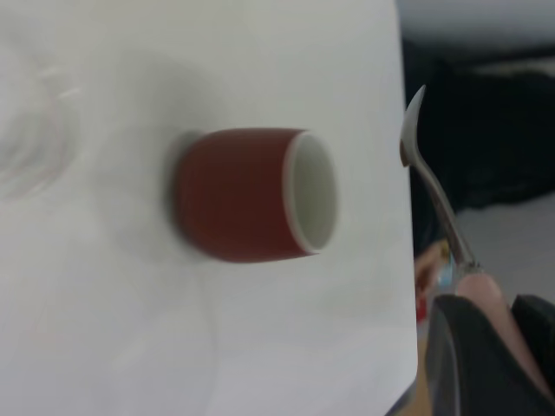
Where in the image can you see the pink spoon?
(429, 172)

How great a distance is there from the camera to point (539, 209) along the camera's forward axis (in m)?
1.24

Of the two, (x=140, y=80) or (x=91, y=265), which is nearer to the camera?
(x=91, y=265)

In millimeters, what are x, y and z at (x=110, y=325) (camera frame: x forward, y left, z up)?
(301, 97, -63)

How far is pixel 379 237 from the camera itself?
0.71m

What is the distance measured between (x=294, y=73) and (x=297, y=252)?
24.9cm

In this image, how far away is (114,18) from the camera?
1.045 feet

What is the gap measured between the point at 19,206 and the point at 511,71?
1.14 m

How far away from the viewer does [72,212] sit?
282mm

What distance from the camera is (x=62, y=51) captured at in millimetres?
283

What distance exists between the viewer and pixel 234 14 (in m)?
0.43

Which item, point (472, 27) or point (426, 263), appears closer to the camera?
point (472, 27)

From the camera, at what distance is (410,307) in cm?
83.1

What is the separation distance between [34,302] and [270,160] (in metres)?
0.14

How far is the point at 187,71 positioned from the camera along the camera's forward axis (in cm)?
37.5

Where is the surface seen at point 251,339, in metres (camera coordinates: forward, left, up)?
(0.426, 0.025, -0.100)

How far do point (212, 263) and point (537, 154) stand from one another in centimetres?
91.0

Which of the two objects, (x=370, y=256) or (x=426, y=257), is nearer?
(x=370, y=256)
